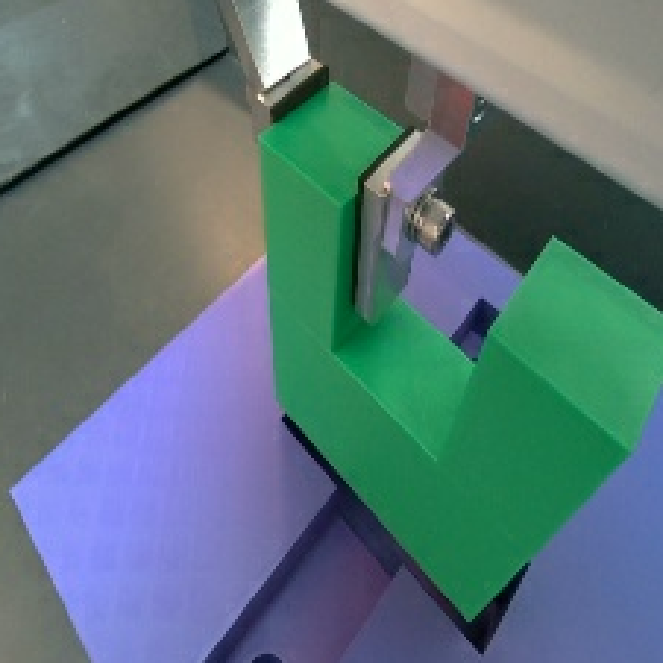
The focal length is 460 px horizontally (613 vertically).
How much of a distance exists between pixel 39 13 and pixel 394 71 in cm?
29.3

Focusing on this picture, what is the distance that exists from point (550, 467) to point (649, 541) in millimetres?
117

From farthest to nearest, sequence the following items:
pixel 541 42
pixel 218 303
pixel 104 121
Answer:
pixel 104 121
pixel 218 303
pixel 541 42

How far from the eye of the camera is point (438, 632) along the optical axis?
163mm

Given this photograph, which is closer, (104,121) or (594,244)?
(594,244)

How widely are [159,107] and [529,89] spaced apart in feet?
1.340

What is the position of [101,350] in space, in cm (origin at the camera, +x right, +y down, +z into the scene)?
(-14.7, 0.9, 28.4)

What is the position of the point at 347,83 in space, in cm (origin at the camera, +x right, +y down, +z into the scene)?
(1.3, -15.3, 38.0)

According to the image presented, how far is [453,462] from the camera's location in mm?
126

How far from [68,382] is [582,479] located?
10.88 inches

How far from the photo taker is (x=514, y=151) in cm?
31.0

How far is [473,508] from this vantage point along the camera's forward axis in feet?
0.421

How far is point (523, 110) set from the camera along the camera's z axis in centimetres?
7.2

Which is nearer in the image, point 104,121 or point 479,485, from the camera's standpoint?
point 479,485

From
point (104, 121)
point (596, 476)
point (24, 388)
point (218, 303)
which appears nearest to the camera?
point (596, 476)

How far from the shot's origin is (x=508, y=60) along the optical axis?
0.070 meters

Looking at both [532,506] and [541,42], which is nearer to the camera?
[541,42]

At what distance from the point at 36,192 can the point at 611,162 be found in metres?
0.404

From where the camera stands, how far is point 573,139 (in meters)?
0.069

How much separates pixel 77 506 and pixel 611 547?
213mm

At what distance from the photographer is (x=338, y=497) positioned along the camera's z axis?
0.196 m

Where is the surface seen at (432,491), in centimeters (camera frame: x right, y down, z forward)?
(3.1, 3.7, 13.9)

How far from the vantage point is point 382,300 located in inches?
5.42
